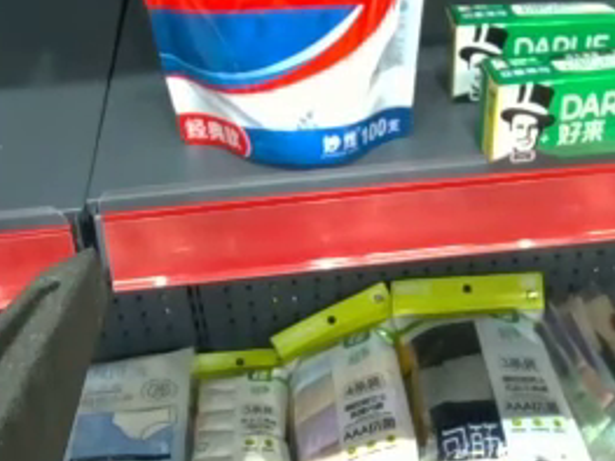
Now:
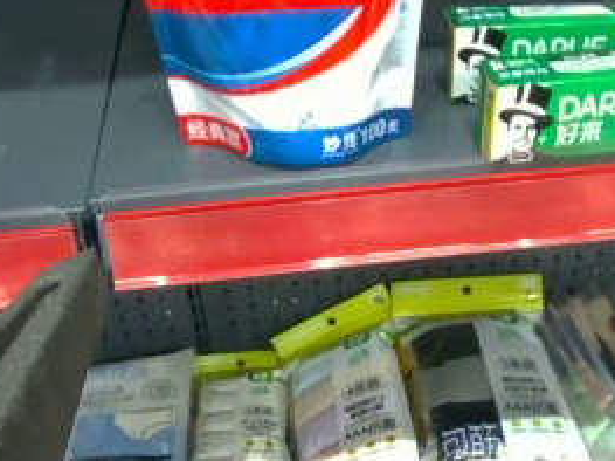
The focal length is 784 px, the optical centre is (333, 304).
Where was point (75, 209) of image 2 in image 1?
[73, 209]
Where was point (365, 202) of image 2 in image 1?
[366, 202]
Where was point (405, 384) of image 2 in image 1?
[405, 384]
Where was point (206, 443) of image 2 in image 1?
[205, 442]
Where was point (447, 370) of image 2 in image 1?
[448, 369]
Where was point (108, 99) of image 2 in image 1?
[107, 97]
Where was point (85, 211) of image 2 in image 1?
[83, 211]
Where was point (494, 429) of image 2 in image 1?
[495, 428]
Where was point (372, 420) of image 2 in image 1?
[372, 419]
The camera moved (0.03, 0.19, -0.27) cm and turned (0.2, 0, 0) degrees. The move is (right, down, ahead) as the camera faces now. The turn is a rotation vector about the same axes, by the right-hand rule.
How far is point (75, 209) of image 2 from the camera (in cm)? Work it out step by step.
Same point in image 1: (73, 209)
Lens distortion: small
Corrected for the turn = (73, 209) rotated by (-0.2, 0, 0) degrees = (73, 212)
Disparity in y = 212 - 209 = 3 px, too small to triangulate
Depth ≈ 38.8 cm
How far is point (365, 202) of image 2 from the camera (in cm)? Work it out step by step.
Same point in image 1: (366, 202)
Lens distortion: small
Corrected for the turn = (366, 202) rotated by (-0.2, 0, 0) degrees = (366, 205)
Disparity in y = 205 - 202 = 3 px, too small to triangulate
Depth ≈ 39.4 cm
